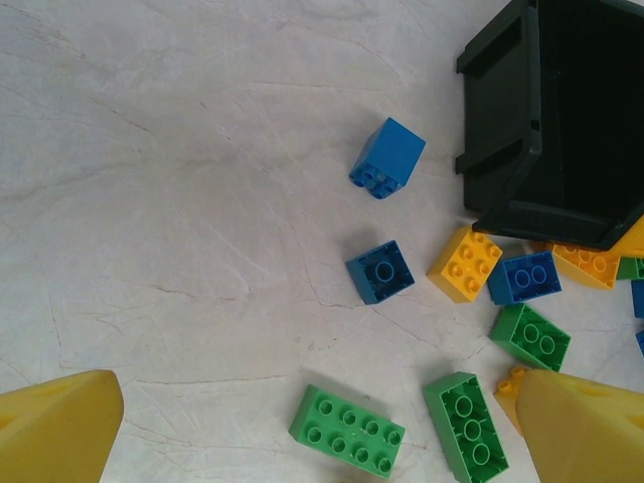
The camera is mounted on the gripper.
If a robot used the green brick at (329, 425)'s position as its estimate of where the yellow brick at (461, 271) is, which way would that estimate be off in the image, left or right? left
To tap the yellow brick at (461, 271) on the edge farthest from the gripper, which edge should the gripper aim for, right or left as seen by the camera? right
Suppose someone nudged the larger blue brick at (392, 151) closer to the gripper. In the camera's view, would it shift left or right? left
